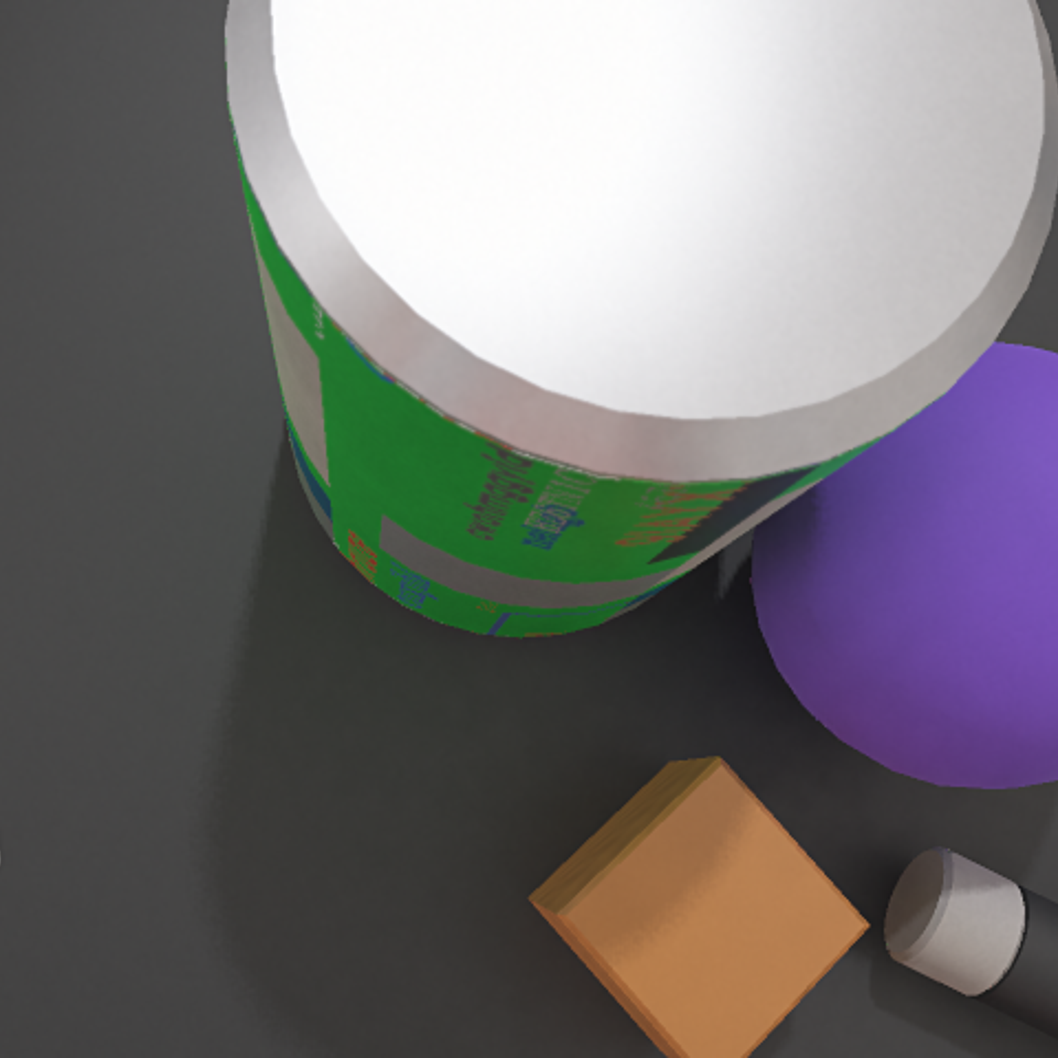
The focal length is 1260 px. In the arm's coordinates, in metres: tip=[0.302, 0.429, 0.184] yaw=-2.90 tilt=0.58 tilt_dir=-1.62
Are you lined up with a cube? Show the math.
Cube: pixel (699, 913)
Going straight down, the gripper lands at: (471, 814)
Gap right in the picture ~ 0.028 m
Gap up in the picture ~ -0.012 m
Picture right, in the arm's axes = (cos(yaw), sin(yaw)) = (cos(-2.90), sin(-2.90)) = (-0.971, -0.239)
Picture up, in the arm's axes = (-sin(yaw), cos(yaw)) = (0.239, -0.971)
Move = gap right * picture right + gap up * picture up = 0.028 * (-0.971, -0.239) + (-0.012) * (0.239, -0.971) = (-0.030, 0.005) m
Target = tip + move = (0.302, 0.429) + (-0.030, 0.005) = (0.272, 0.434) m
Distance to move = sqrt((-0.030)**2 + 0.005**2) = 0.030 m
Lined up (within 0.02 m)? 0.030 >= 0.02, so no
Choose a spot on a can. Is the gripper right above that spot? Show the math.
Can: pixel (620, 267)
Going straight down, the gripper lands at: (471, 814)
Gap right in the picture ~ 0.002 m
Gap up in the picture ~ 0.044 m
Picture right, in the arm's axes = (cos(yaw), sin(yaw)) = (cos(-2.90), sin(-2.90)) = (-0.971, -0.239)
Picture up, in the arm's axes = (-sin(yaw), cos(yaw)) = (0.239, -0.971)
Move = gap right * picture right + gap up * picture up = 0.002 * (-0.971, -0.239) + 0.044 * (0.239, -0.971) = (0.009, -0.043) m
Target = tip + move = (0.302, 0.429) + (0.009, -0.043) = (0.311, 0.386) m
Distance to move = sqrt(0.009**2 + (-0.043)**2) = 0.044 m
Lined up (within 0.02 m)? 0.044 >= 0.02, so no
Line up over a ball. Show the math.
Ball: pixel (997, 578)
Going straight down, the gripper lands at: (471, 814)
Gap right in the picture ~ 0.058 m
Gap up in the picture ~ 0.029 m
Picture right, in the arm's axes = (cos(yaw), sin(yaw)) = (cos(-2.90), sin(-2.90)) = (-0.971, -0.239)
Picture up, in the arm's axes = (-sin(yaw), cos(yaw)) = (0.239, -0.971)
Move = gap right * picture right + gap up * picture up = 0.058 * (-0.971, -0.239) + 0.029 * (0.239, -0.971) = (-0.049, -0.042) m
Target = tip + move = (0.302, 0.429) + (-0.049, -0.042) = (0.253, 0.387) m
Distance to move = sqrt((-0.049)**2 + (-0.042)**2) = 0.065 m
Lined up before the move (within 0.02 m)? 0.065 >= 0.02, so no
